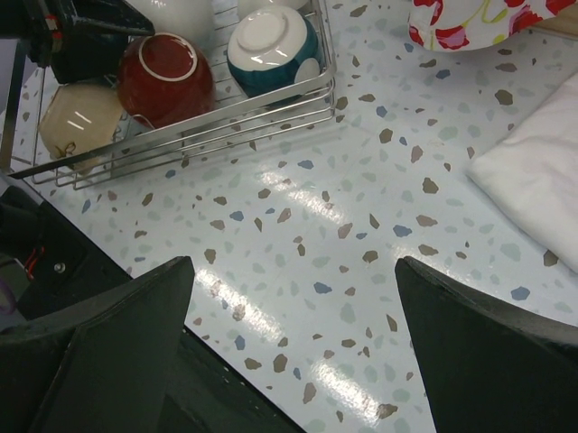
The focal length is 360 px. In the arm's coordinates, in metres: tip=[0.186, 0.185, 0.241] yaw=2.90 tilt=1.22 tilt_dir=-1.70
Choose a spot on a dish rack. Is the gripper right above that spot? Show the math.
Dish rack: pixel (229, 128)
Spot straight below the gripper: (359, 310)
Gap right in the picture ≈ -0.155 m
Gap up in the picture ≈ 0.236 m
Picture right, in the arm's axes = (cos(yaw), sin(yaw)) = (cos(2.90), sin(2.90)) = (-0.971, 0.239)
Picture up, in the arm's axes = (-sin(yaw), cos(yaw)) = (-0.239, -0.971)
Move = gap right · picture right + gap up · picture up = -0.155 · (-0.971, 0.239) + 0.236 · (-0.239, -0.971) = (0.094, -0.266) m
Goal = tip + move = (0.186, 0.185) + (0.094, -0.266) = (0.280, -0.081) m
Distance to move = √(0.094² + (-0.266)²) = 0.282 m
Lined up (within 0.02 m)? 0.282 ≥ 0.02, so no
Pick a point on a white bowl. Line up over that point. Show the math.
White bowl: pixel (187, 18)
Spot straight below the gripper: (359, 310)
Gap right in the picture ≈ -0.177 m
Gap up in the picture ≈ 0.342 m
Picture right, in the arm's axes = (cos(yaw), sin(yaw)) = (cos(2.90), sin(2.90)) = (-0.971, 0.239)
Picture up, in the arm's axes = (-sin(yaw), cos(yaw)) = (-0.239, -0.971)
Move = gap right · picture right + gap up · picture up = -0.177 · (-0.971, 0.239) + 0.342 · (-0.239, -0.971) = (0.090, -0.374) m
Goal = tip + move = (0.186, 0.185) + (0.090, -0.374) = (0.276, -0.189) m
Distance to move = √(0.090² + (-0.374)²) = 0.385 m
Lined up before moving (within 0.02 m)? 0.385 ≥ 0.02, so no
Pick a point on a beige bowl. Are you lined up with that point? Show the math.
Beige bowl: pixel (83, 115)
Spot straight below the gripper: (359, 310)
Gap right in the picture ≈ -0.279 m
Gap up in the picture ≈ 0.207 m
Picture right, in the arm's axes = (cos(yaw), sin(yaw)) = (cos(2.90), sin(2.90)) = (-0.971, 0.239)
Picture up, in the arm's axes = (-sin(yaw), cos(yaw)) = (-0.239, -0.971)
Move = gap right · picture right + gap up · picture up = -0.279 · (-0.971, 0.239) + 0.207 · (-0.239, -0.971) = (0.221, -0.268) m
Goal = tip + move = (0.186, 0.185) + (0.221, -0.268) = (0.407, -0.083) m
Distance to move = √(0.221² + (-0.268)²) = 0.347 m
Lined up (within 0.02 m)? 0.347 ≥ 0.02, so no
